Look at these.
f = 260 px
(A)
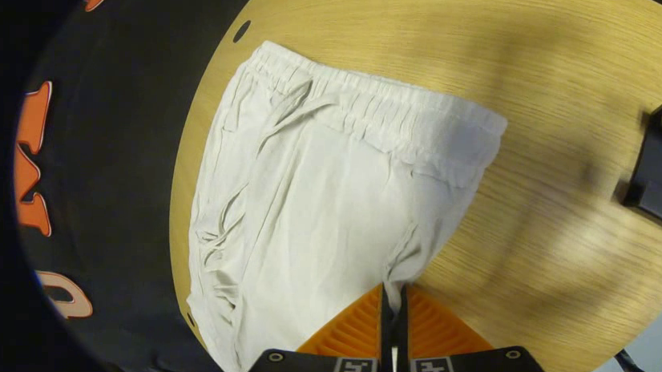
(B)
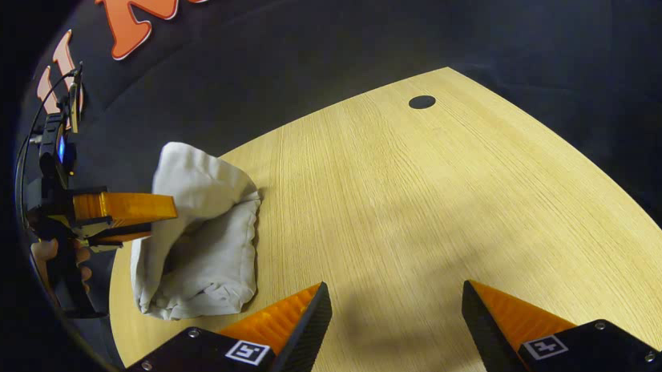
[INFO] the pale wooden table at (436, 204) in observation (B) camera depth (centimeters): 28.5
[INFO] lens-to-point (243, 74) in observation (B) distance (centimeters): 44.8
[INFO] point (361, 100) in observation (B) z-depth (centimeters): 53.3
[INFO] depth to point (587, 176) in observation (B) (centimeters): 20.2
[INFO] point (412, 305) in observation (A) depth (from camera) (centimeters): 11.1
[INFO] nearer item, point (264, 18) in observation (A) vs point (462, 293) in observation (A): point (462, 293) in observation (A)
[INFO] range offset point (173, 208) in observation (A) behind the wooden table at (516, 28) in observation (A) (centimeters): 45.6
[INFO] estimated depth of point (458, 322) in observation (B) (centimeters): 18.3
